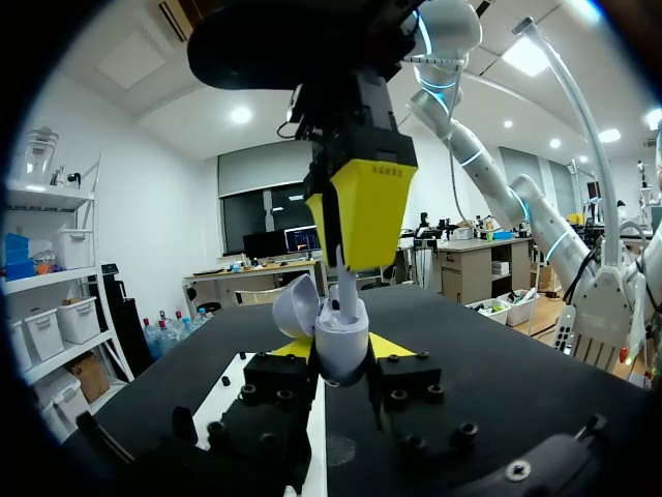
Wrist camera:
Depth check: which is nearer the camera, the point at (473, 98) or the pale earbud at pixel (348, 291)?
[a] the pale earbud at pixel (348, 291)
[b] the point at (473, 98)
a
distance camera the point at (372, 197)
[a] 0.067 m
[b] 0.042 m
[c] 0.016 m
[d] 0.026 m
a
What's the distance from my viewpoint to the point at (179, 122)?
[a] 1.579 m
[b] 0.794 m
a
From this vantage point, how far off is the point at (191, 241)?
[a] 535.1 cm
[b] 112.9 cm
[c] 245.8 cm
c
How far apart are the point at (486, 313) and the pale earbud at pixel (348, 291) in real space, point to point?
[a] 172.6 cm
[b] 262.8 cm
a
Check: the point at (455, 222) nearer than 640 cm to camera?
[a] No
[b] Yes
b
